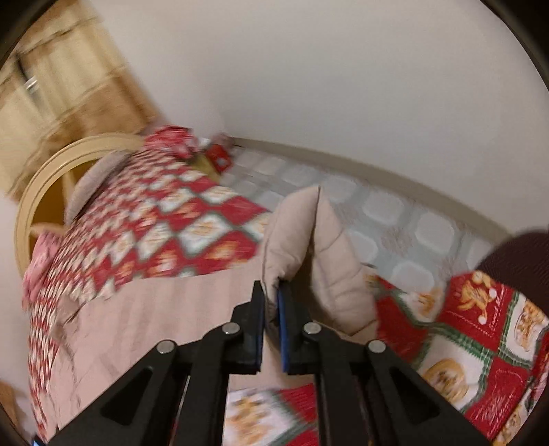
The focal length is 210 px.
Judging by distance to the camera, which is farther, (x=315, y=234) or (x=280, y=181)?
(x=280, y=181)

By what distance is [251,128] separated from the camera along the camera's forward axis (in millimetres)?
1498

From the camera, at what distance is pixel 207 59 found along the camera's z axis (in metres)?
1.09

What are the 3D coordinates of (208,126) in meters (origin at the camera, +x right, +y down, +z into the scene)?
(-0.595, -0.892, 1.720)

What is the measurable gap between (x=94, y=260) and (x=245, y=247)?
23.84 inches

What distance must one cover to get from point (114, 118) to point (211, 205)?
1470 mm

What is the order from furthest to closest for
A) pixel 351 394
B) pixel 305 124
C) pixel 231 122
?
pixel 231 122 → pixel 305 124 → pixel 351 394

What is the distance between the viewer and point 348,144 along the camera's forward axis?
0.95 meters

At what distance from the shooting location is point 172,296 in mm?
256

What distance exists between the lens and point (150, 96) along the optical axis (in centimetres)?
124.7

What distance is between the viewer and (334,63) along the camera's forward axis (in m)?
0.63

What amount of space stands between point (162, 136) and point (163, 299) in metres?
1.40

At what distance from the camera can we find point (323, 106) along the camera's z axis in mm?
874

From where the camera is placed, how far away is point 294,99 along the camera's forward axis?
95.8 cm

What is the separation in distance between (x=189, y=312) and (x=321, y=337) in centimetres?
22.2

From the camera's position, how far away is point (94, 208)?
0.88 metres

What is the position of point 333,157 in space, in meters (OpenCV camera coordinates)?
(0.335, -0.374, 1.120)

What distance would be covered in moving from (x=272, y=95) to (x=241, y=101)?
35.6 centimetres

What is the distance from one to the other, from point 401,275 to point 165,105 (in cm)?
195.8

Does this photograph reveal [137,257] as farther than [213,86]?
No

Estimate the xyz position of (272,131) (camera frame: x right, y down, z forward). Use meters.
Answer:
(-0.012, -0.631, 1.351)

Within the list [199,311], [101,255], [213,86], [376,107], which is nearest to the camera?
[199,311]

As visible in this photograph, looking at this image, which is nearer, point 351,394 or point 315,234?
point 351,394
